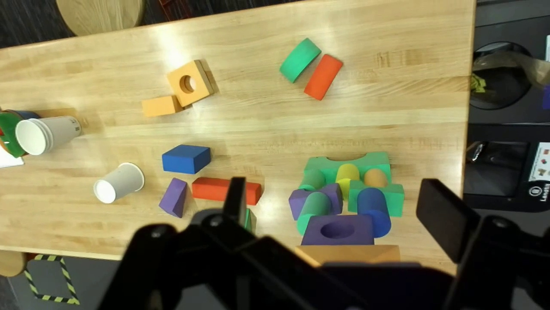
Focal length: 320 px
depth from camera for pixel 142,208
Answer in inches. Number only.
32.8
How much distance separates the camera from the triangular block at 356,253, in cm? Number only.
30.5
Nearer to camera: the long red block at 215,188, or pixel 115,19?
long red block at 215,188
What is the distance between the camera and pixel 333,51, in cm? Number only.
58.3
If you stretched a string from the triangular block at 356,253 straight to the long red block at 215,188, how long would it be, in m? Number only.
0.442
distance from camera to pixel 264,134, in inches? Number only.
26.4
